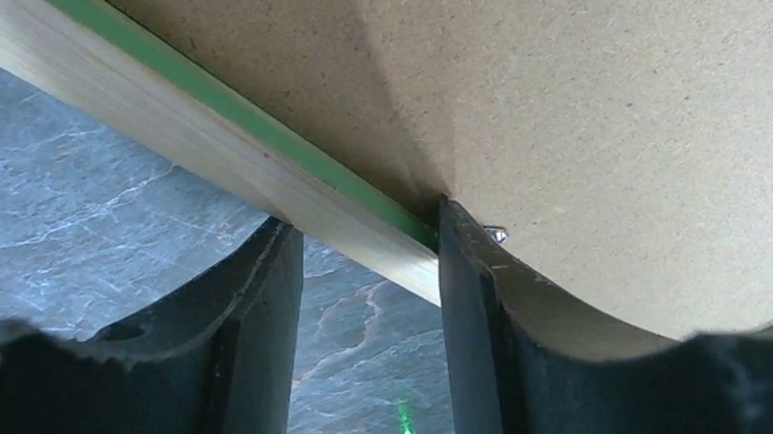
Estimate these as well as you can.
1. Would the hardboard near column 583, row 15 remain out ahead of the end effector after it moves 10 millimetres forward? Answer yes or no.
Yes.
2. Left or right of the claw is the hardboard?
Right.
